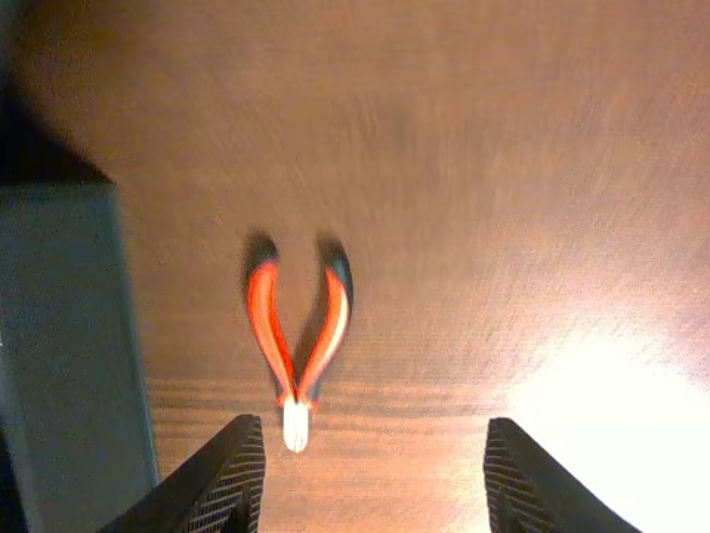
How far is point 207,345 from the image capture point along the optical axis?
0.257 m

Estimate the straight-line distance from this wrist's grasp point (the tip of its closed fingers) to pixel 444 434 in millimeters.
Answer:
174

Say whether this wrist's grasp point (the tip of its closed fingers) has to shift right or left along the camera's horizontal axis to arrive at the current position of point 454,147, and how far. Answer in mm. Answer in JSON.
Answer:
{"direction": "right", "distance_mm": 43}

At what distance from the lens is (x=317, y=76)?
8.64 inches

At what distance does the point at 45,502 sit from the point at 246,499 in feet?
0.555

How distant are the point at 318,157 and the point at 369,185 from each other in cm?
2.7

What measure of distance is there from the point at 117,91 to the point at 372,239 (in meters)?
0.140

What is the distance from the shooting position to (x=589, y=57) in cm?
20.5

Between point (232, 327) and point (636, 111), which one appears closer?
point (636, 111)

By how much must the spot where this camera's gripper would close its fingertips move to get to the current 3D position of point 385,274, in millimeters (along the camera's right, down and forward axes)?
(12, -30, 142)

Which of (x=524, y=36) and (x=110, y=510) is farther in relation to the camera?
(x=110, y=510)

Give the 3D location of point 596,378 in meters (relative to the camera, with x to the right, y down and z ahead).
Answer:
(0.122, 0.057, 0.237)

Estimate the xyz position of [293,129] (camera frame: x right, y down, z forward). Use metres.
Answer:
(-0.029, -0.064, 0.226)

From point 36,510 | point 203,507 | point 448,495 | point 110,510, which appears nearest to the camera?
point 203,507

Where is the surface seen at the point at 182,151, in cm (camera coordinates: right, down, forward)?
(-8.3, -5.5, 23.4)

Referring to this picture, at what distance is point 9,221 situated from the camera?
0.602 ft

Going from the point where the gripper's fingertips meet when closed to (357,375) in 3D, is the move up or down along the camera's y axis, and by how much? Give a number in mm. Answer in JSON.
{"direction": "down", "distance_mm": 22}

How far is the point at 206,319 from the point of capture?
0.832 ft

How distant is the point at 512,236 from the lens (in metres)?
0.226

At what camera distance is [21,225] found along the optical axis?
190 mm

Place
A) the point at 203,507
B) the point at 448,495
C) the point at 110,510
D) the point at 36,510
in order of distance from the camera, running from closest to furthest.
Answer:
1. the point at 203,507
2. the point at 36,510
3. the point at 110,510
4. the point at 448,495

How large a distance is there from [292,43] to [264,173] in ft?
0.198

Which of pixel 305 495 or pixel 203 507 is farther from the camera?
pixel 305 495

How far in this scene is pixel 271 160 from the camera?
231mm

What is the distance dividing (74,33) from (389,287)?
0.191 m

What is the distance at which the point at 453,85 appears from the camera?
8.41 inches

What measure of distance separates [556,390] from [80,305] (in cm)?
23.6
